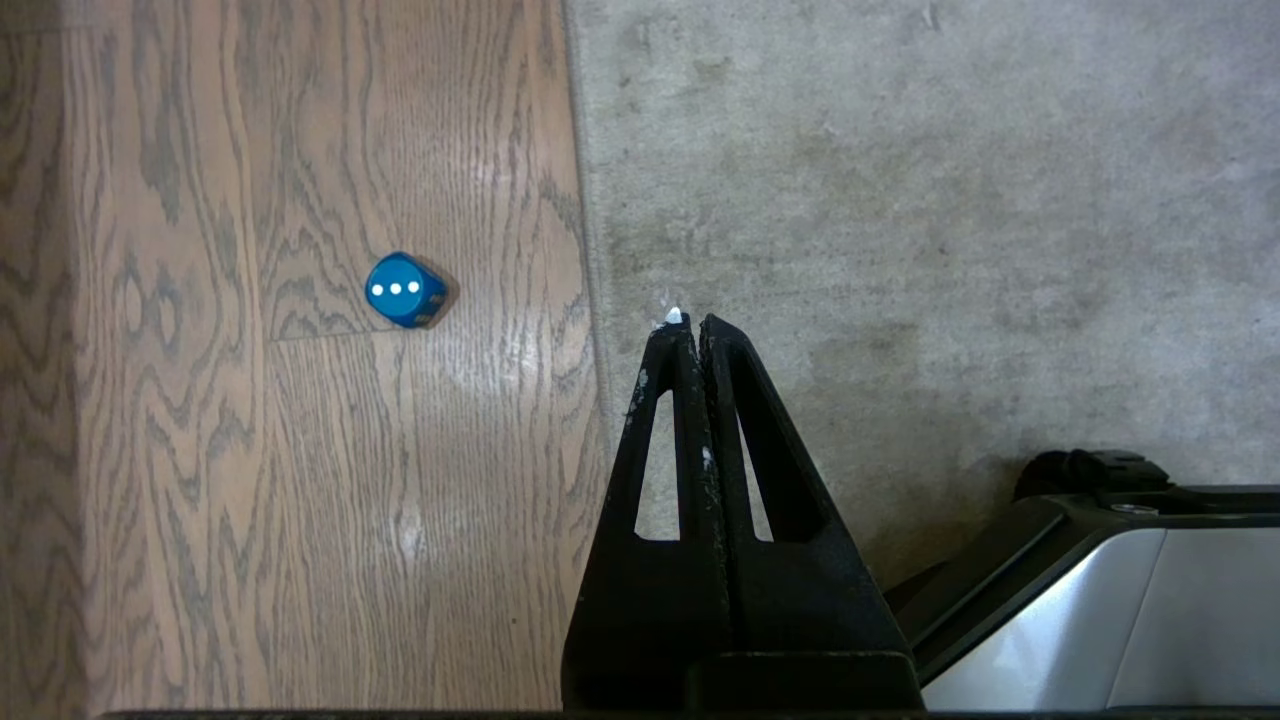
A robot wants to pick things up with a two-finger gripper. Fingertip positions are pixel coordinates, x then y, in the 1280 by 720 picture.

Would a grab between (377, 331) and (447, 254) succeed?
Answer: Yes

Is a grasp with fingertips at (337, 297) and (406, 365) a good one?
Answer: No

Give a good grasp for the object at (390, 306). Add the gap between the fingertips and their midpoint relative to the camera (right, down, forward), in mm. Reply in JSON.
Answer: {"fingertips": [[376, 329], [443, 252]], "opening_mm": 86, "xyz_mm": [-193, -61, 547]}

